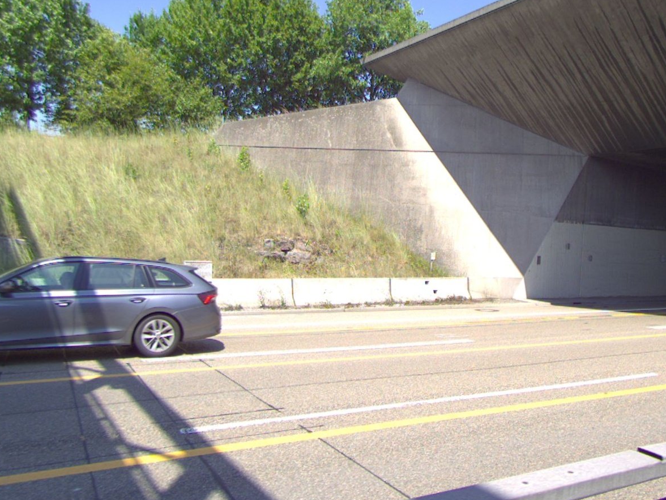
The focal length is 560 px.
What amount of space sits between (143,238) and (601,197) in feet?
60.7

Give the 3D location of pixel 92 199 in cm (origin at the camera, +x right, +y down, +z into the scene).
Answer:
(-822, -165, 1954)

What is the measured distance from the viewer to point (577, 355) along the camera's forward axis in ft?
29.3

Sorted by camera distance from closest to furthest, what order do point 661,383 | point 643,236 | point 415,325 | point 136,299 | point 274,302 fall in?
point 661,383
point 136,299
point 274,302
point 415,325
point 643,236

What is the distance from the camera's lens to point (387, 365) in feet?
26.1

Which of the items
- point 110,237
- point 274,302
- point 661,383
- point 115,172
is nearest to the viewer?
point 661,383

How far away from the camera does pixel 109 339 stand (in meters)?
8.09

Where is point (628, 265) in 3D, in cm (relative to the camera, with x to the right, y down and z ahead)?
(1343, 67, 2469)

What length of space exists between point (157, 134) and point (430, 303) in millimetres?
14020

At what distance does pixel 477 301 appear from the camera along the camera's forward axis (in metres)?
18.9

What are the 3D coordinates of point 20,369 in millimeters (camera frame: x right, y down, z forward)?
(-4015, 1486, 7337)

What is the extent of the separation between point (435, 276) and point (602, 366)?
36.9 ft

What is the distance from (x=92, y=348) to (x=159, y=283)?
5.23 feet

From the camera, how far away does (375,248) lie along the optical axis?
2149cm

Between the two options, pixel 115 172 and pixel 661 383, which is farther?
pixel 115 172

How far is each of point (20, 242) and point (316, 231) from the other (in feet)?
31.5

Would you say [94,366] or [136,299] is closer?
[94,366]

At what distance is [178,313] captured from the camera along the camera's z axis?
8546 mm

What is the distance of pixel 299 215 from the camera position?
21.7m

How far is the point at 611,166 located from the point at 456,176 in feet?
22.5

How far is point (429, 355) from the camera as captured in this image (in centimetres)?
876

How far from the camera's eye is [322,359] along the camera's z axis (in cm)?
822
